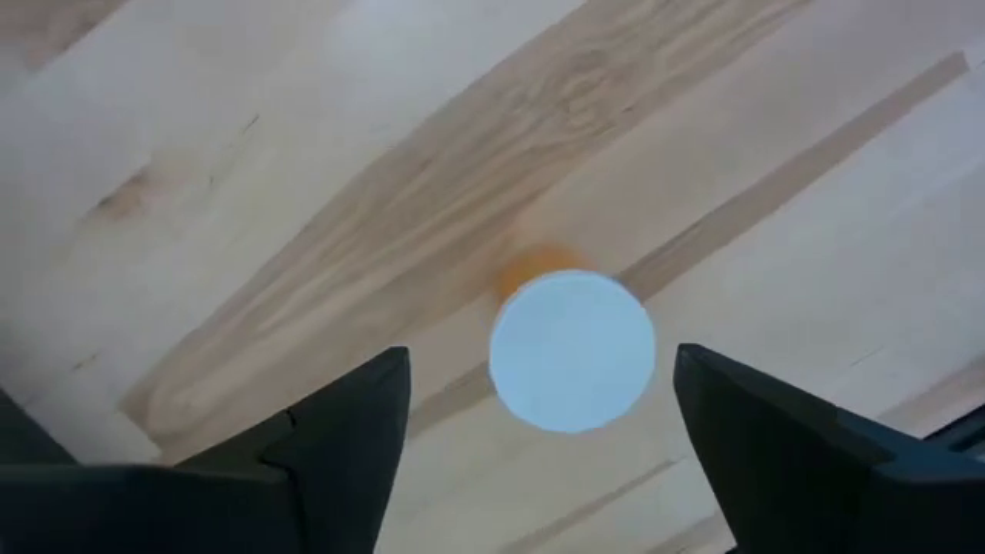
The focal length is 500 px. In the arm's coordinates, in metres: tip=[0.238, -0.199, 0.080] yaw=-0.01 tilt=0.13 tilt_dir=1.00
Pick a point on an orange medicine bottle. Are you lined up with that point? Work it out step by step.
Orange medicine bottle: pixel (573, 347)
Where the gripper would land: (531, 337)
Error right in the image: about 0.011 m
Error up in the image: about -0.002 m
Image right, in the arm's axes = (cos(yaw), sin(yaw)) = (cos(-0.01), sin(-0.01)) = (1.000, -0.010)
Image up, in the arm's axes = (-sin(yaw), cos(yaw)) = (0.010, 1.000)
Move = error right * image right + error up * image up = 0.011 * (1.000, -0.010) + (-0.002) * (0.010, 1.000) = (0.011, -0.002) m
Target = tip + move = (0.238, -0.199) + (0.011, -0.002) = (0.249, -0.201) m
Distance to move = sqrt(0.011^2 + (-0.002)^2) = 0.011 m
Lined up (within 0.02 m)? 0.011 < 0.02, so yes
